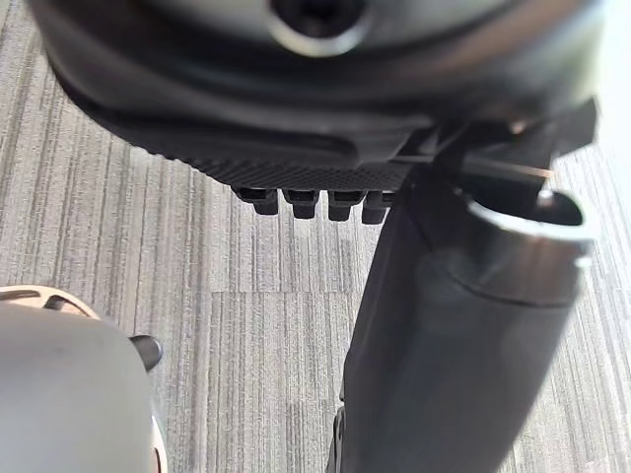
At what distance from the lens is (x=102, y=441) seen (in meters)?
0.117

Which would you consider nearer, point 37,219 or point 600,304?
point 37,219

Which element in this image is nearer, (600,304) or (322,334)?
(322,334)

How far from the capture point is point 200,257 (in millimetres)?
563

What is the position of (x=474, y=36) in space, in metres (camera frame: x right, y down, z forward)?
(0.020, -0.029, 0.040)

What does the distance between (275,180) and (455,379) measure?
6.4cm

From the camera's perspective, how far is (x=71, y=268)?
0.492 m

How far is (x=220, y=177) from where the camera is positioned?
0.265ft

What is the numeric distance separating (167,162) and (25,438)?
57.8 centimetres

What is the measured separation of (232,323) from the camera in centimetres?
56.1

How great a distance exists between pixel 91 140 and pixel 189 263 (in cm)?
28.8

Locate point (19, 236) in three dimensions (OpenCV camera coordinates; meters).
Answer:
(-0.508, -0.028, 0.477)

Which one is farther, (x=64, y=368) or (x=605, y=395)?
(x=605, y=395)

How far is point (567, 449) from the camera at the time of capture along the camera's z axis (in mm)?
789

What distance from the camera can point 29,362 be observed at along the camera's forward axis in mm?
109

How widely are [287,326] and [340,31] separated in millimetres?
590

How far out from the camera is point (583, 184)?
100.8 centimetres

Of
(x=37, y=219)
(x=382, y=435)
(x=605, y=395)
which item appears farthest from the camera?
(x=605, y=395)

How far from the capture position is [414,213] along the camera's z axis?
5.4 cm

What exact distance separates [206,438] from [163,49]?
2.037 feet

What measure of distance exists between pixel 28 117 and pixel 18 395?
0.662 metres

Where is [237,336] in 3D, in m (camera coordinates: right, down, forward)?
(-0.173, 0.160, 0.560)

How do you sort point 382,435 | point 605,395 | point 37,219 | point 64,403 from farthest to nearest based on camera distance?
point 605,395, point 37,219, point 64,403, point 382,435
